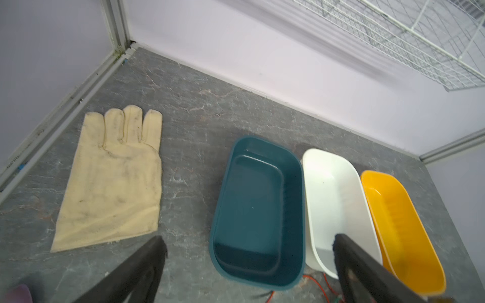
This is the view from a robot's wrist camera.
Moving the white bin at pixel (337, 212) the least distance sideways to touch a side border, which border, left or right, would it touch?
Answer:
right
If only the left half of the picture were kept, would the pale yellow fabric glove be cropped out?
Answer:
no
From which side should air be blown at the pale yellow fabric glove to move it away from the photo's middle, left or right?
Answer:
right
